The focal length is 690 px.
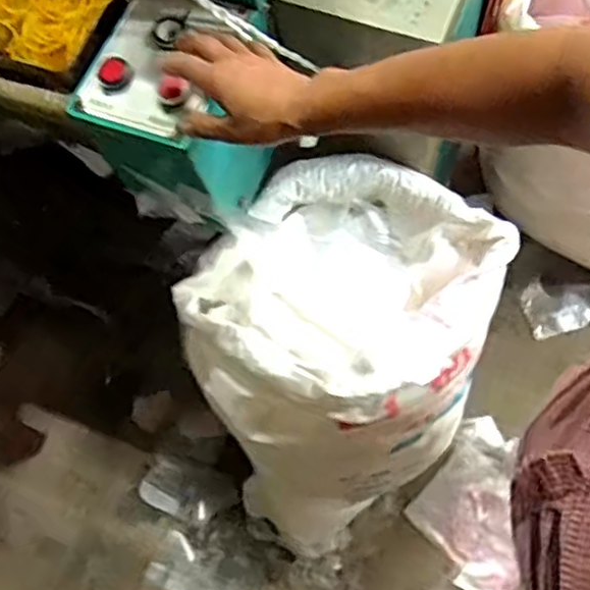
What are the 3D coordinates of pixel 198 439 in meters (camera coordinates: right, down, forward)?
(-0.162, 0.244, 1.262)

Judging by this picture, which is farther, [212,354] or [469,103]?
[212,354]

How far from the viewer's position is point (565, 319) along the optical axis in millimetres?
1236

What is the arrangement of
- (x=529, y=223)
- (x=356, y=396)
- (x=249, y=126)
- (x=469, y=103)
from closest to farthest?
(x=469, y=103) < (x=249, y=126) < (x=356, y=396) < (x=529, y=223)

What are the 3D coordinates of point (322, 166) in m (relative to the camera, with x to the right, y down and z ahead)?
(0.032, -0.148, 0.782)

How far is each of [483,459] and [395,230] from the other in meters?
0.547

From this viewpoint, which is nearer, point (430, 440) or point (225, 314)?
point (225, 314)

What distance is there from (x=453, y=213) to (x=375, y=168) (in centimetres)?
10.9

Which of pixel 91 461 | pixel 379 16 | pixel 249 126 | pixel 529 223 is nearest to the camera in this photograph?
pixel 249 126

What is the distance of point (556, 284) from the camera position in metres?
1.282

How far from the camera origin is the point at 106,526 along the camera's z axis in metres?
1.252

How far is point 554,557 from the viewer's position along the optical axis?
1.447ft

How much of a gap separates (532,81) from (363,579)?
0.982 metres

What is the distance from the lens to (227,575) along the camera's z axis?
1.202 metres

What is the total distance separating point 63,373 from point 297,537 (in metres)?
0.477

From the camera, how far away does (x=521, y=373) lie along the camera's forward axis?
122.0 centimetres

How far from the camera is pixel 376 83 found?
438 millimetres

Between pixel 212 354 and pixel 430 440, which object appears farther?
pixel 430 440

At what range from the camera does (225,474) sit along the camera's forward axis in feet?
4.075

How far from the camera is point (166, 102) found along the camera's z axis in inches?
23.13

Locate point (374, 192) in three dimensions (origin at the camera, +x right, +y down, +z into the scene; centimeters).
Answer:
(9.5, -12.2, 80.5)

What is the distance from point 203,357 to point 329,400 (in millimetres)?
159

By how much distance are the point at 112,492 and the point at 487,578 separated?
63.1 centimetres
